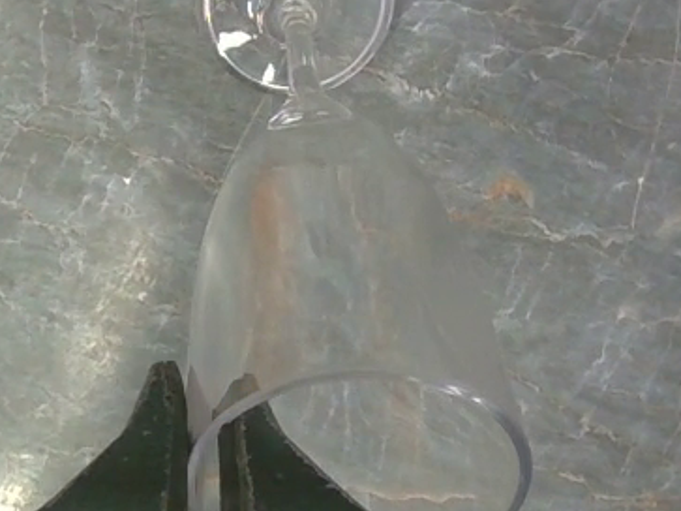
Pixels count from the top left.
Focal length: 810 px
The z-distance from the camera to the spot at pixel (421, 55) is 0.316 m.
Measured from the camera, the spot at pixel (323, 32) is 0.307 m away.
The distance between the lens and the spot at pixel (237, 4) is 0.298 m.
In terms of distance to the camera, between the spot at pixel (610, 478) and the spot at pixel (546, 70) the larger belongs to the spot at pixel (610, 478).
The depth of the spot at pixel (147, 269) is 0.328 m.
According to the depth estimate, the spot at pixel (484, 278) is 0.354 m from the camera.
